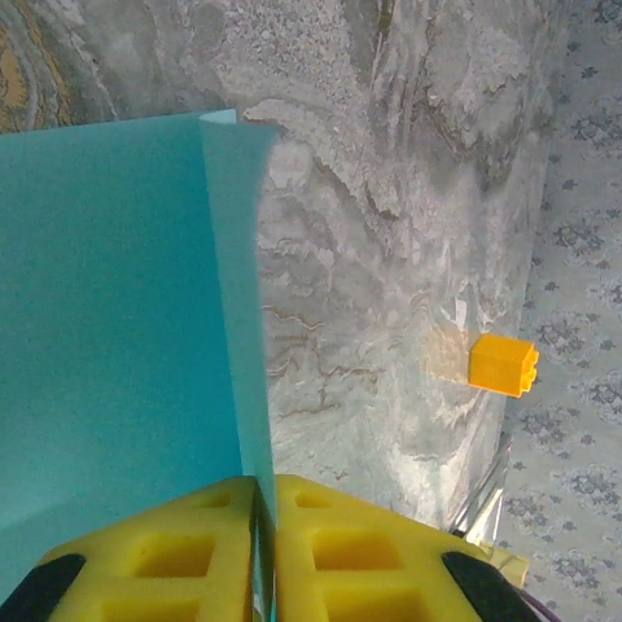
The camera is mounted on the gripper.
Input: you're the gripper. is the small yellow block at (502, 362) less than 700 millimetres from your fingertips? True or false?
Output: true
Input: How far do the fingertips need to slide left or right to match up with the paper at (33, 275) in mm? Leave out the unit. Positive means right.
Output: -43
Input: What's the approach distance from the fingertips to the paper at (33, 275) in mm? Leave out the unit.
Output: 21
